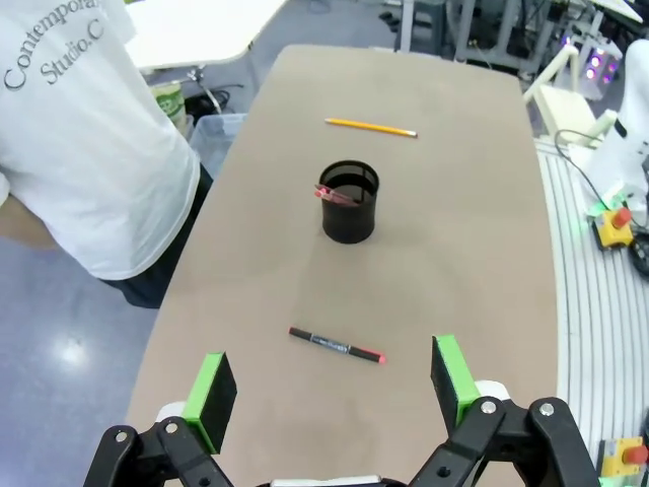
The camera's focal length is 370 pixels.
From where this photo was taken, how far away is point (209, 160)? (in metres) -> 1.886
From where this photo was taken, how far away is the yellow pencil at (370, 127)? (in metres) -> 0.677
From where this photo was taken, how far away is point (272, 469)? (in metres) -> 0.412
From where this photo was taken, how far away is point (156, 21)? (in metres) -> 1.033
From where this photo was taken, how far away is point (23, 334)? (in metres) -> 1.485
